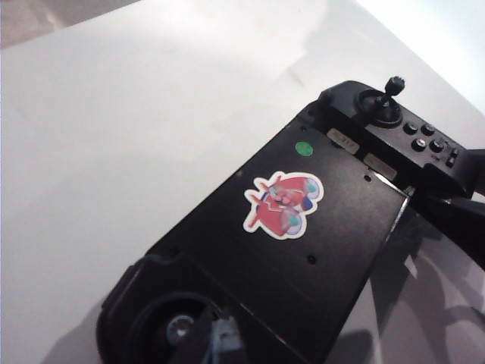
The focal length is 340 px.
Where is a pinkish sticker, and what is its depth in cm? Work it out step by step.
Position in the image: (281, 204)
Edge pixels: (251, 204), (317, 207)
Apparent span = sqrt((317 - 251)^2 + (207 - 204)^2) = 66 px
Real span ≈ 3.6 cm
Distance from the camera = focal length * real span / apparent span = 340 * 3.6 / 66 = 18.5 cm
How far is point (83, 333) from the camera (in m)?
0.145
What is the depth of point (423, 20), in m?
0.412
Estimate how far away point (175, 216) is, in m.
0.184
